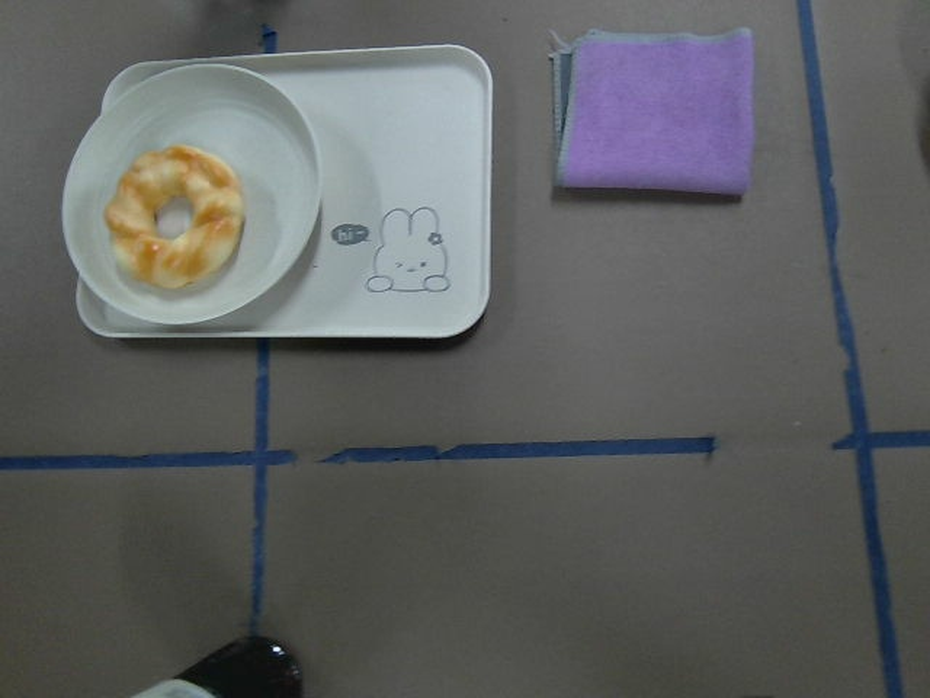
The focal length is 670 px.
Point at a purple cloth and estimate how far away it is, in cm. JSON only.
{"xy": [654, 109], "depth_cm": 46.3}
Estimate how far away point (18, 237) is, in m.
0.529
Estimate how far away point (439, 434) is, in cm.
45.6
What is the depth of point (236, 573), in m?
0.457
